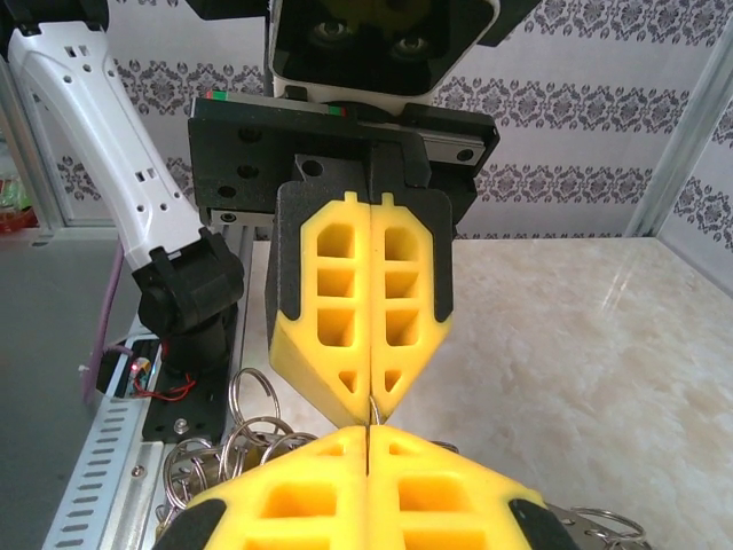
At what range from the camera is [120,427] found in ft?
1.350

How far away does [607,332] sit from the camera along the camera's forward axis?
57.7 cm

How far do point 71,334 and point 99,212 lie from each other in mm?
262

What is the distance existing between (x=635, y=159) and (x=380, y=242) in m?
0.828

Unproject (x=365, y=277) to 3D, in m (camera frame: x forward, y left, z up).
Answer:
(0.123, 0.000, 0.001)

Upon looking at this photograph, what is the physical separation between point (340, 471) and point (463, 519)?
21 mm

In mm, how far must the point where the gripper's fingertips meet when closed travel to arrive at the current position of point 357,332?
35

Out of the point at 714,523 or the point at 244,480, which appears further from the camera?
the point at 714,523

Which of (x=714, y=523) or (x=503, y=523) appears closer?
(x=503, y=523)

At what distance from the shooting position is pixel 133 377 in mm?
455

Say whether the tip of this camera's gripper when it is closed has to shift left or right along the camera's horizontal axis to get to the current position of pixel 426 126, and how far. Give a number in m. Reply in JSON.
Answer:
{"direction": "right", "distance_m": 0.020}

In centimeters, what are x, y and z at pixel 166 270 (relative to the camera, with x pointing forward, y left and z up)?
(37.2, 16.5, 0.7)

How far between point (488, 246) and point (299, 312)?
0.651 meters

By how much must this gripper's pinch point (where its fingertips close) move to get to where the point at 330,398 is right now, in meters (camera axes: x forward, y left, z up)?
(0.028, 0.010, 0.004)

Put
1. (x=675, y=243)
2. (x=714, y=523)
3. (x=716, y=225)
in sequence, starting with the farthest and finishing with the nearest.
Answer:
1. (x=675, y=243)
2. (x=716, y=225)
3. (x=714, y=523)

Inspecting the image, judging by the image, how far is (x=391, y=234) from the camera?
5.16 inches

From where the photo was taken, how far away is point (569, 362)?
52.9 cm

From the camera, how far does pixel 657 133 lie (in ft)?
2.484

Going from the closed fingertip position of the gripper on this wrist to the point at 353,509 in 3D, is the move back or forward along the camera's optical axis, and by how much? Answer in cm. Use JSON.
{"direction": "back", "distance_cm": 3.2}

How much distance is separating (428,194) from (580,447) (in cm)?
40.1

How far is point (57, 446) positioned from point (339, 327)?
39.6cm

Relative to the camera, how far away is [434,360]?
0.515 metres

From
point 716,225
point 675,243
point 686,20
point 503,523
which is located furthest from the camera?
point 675,243

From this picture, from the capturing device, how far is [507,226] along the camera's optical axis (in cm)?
82.4

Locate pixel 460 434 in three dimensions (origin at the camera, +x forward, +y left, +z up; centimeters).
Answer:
(43.6, -9.2, -15.0)

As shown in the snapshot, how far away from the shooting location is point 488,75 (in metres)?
0.659

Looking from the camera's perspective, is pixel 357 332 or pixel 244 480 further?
pixel 357 332
